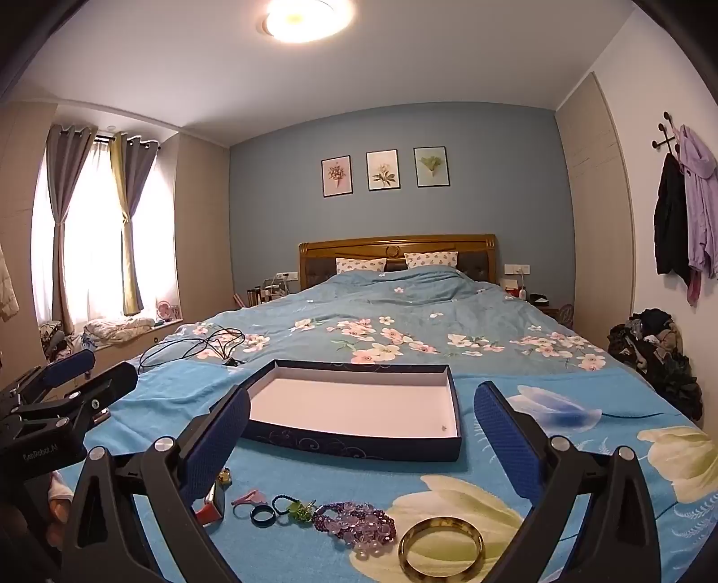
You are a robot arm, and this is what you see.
Operator: Depth to pixel (548, 261), please. In m, please. Answer in JSON.
Robot: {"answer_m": 2.06}
Operator: what is distance of pixel (405, 136) to the camera
In m, please. Answer in JSON.
Robot: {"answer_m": 2.17}
Operator: What's the distance from my viewpoint to pixel (213, 109) in m? Answer in JSON.
Robot: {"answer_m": 1.73}
Operator: At what distance from the camera does pixel (459, 118) appear in m? Answer in JSON.
Robot: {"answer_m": 2.00}
